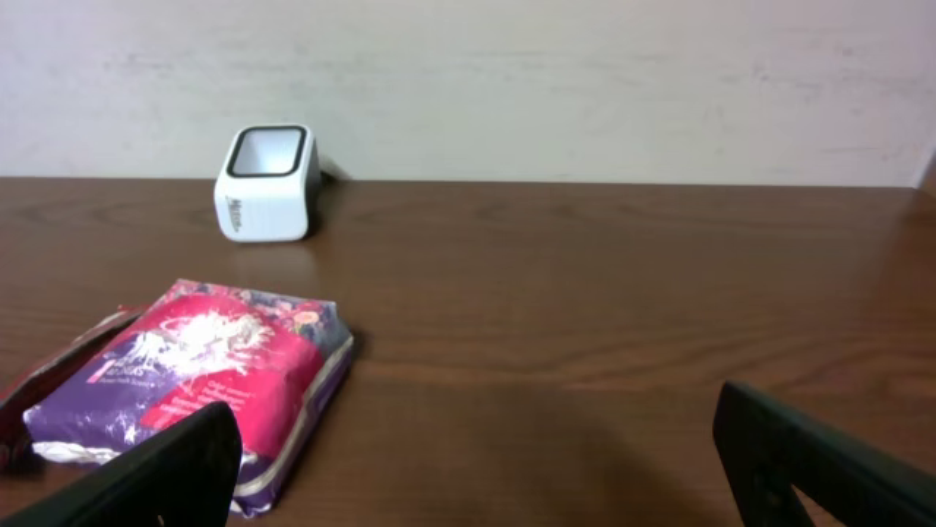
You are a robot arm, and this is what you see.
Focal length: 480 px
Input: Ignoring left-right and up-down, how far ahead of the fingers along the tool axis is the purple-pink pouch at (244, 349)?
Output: 14 centimeters
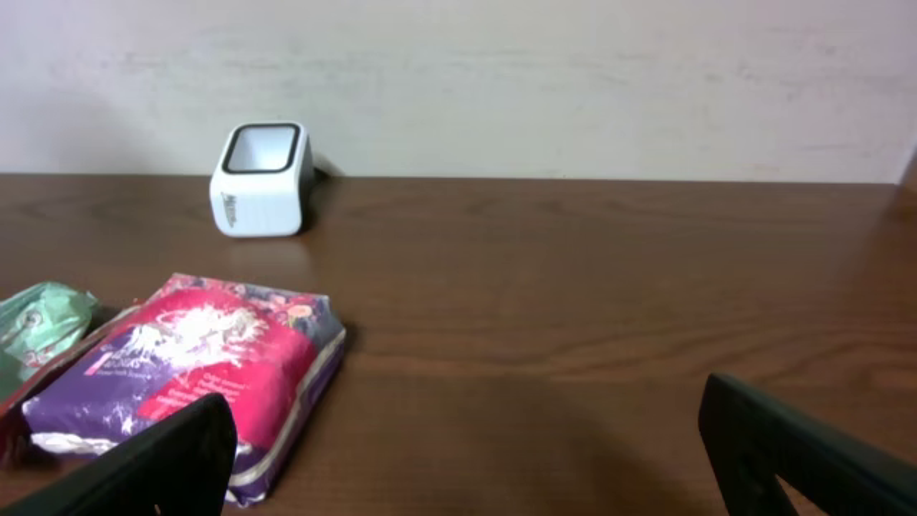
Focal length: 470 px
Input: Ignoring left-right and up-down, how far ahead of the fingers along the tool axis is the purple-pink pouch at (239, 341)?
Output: 15 centimeters
